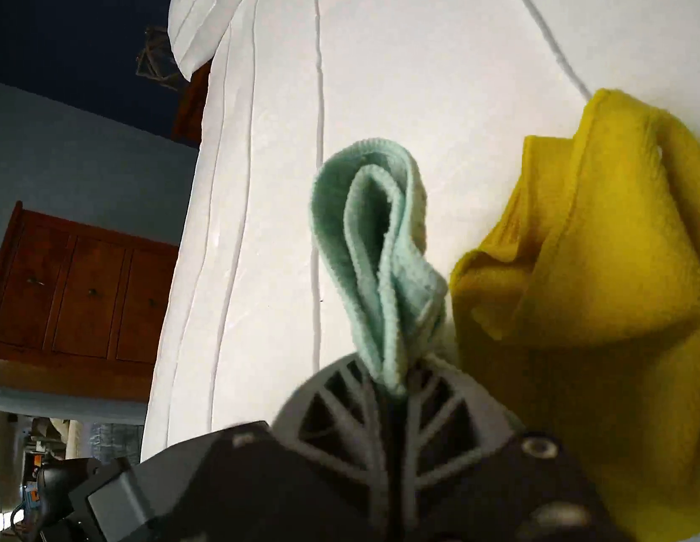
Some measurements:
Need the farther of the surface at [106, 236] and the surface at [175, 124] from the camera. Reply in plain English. The surface at [175, 124] is the farther one.
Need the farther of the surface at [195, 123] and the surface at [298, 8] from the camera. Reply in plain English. The surface at [195, 123] is the farther one.
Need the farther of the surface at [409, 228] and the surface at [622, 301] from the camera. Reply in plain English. The surface at [622, 301] is the farther one.
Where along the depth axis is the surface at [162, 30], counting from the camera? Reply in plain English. 183 centimetres or so.
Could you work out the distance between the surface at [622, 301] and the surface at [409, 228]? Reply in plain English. Somewhere around 8 centimetres.
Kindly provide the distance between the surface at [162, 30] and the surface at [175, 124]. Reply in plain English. About 52 centimetres apart.
